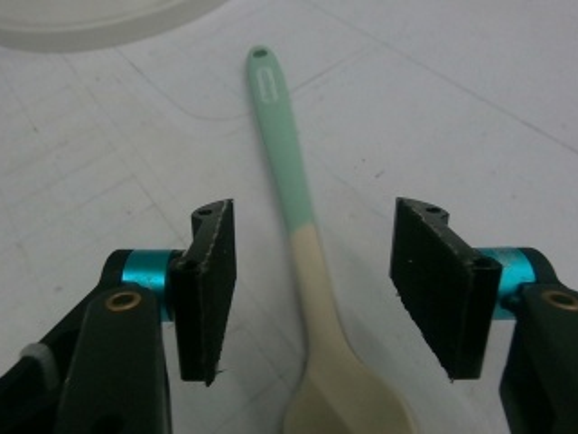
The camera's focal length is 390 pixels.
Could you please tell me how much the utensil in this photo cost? I'm sorry, but the photo doesn't show what it cost.
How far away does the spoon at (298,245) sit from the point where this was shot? 12.8 cm
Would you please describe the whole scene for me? A spoon-like utensil with a green handle end and a cream-coloured lower part lies on a pale, marked surface. Two black gripper jaws with shiny blue parts are positioned on either side of it. Part of a pale, rounded object is visible at the upper left.
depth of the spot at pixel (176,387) 10.7 cm
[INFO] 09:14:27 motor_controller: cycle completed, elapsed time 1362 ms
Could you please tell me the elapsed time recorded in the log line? It was 1362 ms.
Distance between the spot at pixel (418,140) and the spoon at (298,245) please 6.6 cm
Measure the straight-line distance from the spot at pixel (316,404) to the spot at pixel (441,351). 3.8 cm
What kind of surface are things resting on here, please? They are resting on a whitish surface with faint lines and scuff marks.
